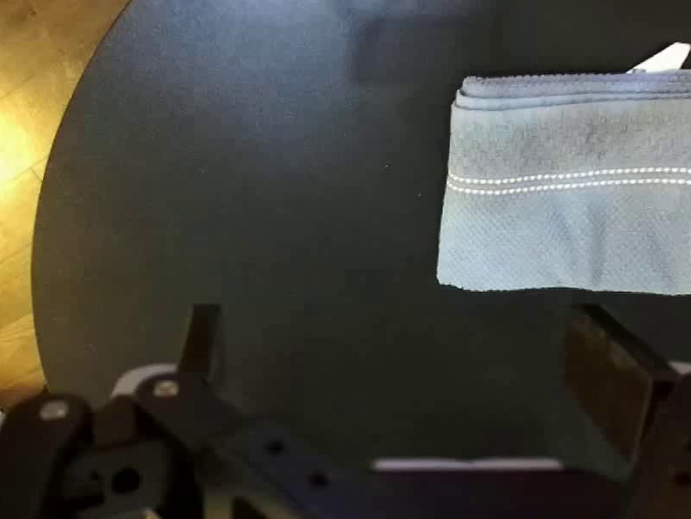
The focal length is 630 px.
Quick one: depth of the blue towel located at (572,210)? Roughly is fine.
The depth is 52 centimeters.
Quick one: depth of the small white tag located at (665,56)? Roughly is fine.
The depth is 50 centimeters.
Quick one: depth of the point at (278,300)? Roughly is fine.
The depth is 62 centimeters.
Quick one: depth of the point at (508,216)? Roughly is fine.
The depth is 53 centimeters.
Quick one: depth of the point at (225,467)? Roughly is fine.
The depth is 9 centimeters.
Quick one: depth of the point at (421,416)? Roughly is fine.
The depth is 67 centimeters.
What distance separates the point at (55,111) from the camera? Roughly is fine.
It's 134 centimeters away.
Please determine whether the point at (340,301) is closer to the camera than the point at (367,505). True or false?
false
